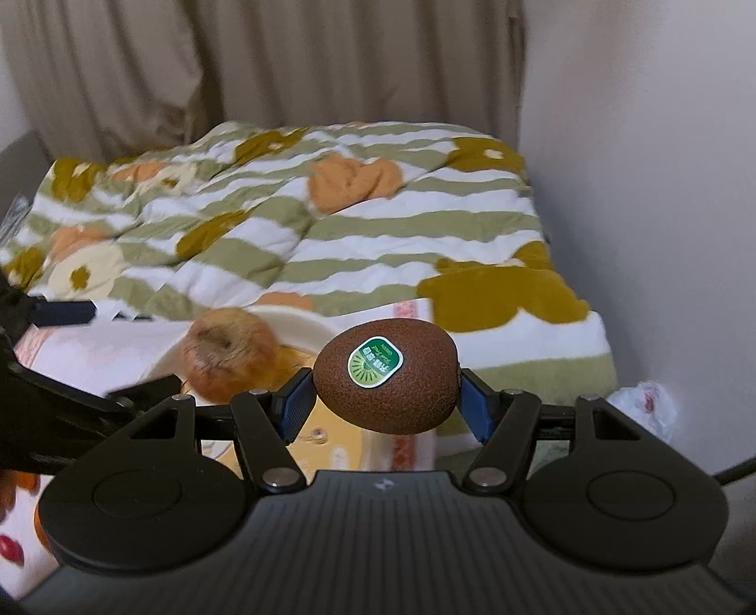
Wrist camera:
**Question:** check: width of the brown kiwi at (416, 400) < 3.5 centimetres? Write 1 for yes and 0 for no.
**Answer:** 0

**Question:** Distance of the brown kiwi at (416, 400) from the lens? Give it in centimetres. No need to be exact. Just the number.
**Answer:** 12

